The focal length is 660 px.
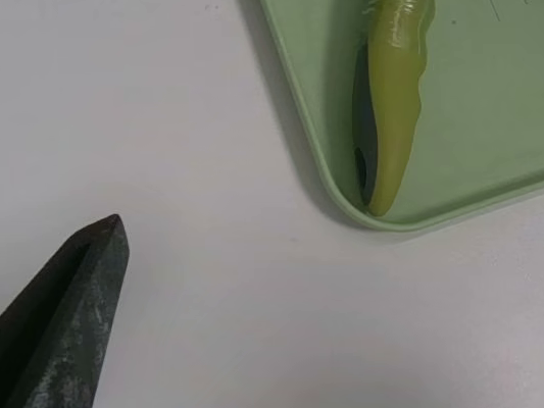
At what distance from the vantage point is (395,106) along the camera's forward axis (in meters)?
0.266

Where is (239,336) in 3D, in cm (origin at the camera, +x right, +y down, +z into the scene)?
(-1.3, 5.5, 27.0)

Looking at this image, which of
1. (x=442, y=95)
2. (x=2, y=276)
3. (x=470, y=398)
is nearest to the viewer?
(x=2, y=276)

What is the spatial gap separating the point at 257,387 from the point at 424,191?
11.2 centimetres

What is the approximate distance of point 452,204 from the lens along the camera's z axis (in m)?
0.292

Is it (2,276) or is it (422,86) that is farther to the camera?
(422,86)

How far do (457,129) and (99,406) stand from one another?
19.5 cm

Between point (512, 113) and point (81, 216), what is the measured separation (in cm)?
19.8

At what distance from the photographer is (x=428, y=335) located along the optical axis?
0.283m

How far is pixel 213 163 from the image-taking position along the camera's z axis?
0.923 feet

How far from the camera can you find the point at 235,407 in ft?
0.868

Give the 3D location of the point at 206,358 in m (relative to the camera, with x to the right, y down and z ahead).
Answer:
(-0.026, 0.063, 0.266)

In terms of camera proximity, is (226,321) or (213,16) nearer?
(226,321)

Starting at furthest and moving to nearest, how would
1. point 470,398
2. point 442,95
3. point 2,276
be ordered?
point 442,95 > point 470,398 > point 2,276

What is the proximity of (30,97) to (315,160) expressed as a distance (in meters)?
0.119

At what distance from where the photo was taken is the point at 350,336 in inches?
10.91

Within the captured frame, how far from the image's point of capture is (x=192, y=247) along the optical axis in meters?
0.274

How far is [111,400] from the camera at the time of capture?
258mm

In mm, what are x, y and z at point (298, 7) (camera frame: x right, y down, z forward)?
(12, -86, 297)

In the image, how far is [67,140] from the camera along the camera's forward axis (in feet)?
0.898

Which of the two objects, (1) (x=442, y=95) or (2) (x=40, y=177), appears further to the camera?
(1) (x=442, y=95)

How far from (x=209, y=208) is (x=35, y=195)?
69 millimetres

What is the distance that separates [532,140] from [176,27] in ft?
0.554
